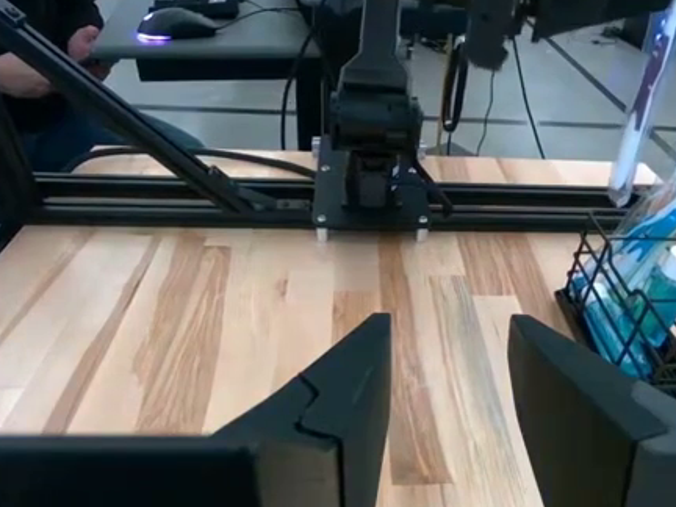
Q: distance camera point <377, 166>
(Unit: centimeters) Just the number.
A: 52.1
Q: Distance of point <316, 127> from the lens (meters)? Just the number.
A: 0.974
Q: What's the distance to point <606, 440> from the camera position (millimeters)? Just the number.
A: 59
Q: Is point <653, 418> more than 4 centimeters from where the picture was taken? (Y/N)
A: Y
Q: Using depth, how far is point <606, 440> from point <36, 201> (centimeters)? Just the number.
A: 60.8
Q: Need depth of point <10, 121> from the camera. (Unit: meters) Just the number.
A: 0.511
